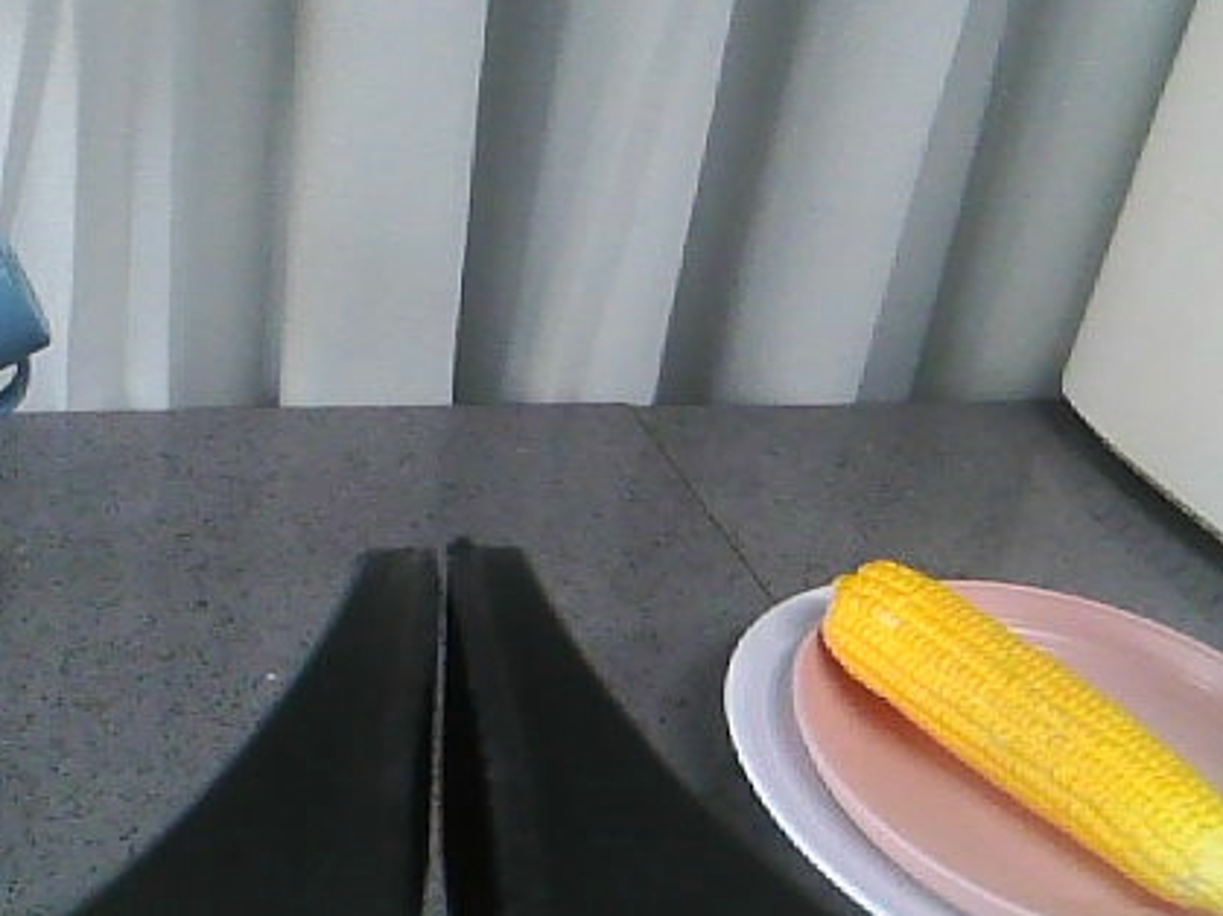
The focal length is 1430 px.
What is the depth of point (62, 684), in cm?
54.6
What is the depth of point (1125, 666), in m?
0.598
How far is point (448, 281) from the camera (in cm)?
74.5
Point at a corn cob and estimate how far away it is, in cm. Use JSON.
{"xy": [976, 687], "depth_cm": 51.7}
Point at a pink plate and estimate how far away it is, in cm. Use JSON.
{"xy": [950, 827], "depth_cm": 50.7}
